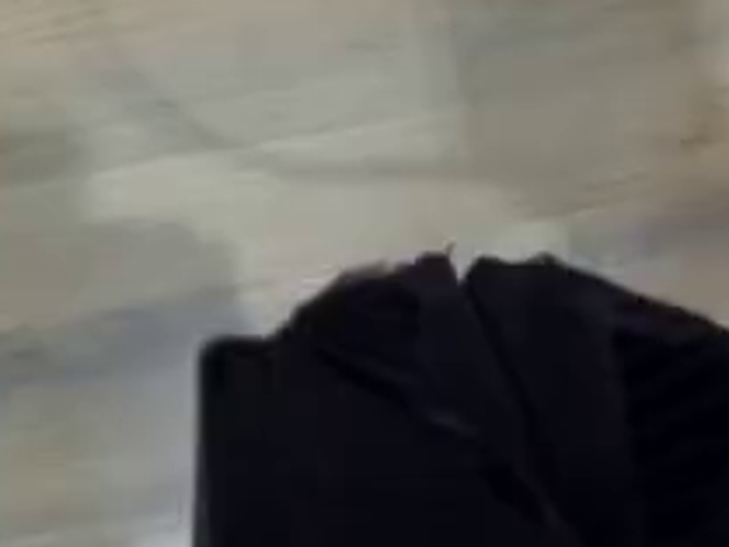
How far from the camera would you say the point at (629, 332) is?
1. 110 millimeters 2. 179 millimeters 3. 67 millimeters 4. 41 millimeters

2. 179 millimeters

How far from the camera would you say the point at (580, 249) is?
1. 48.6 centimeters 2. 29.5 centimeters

1. 48.6 centimeters

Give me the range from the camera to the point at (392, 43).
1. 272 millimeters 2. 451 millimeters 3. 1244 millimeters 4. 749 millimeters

2. 451 millimeters

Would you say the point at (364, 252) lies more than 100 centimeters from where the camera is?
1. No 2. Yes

1. No

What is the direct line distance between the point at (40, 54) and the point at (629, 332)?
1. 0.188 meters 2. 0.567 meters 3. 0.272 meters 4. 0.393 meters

3. 0.272 meters

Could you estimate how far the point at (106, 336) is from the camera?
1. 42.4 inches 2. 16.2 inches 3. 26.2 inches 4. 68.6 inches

2. 16.2 inches

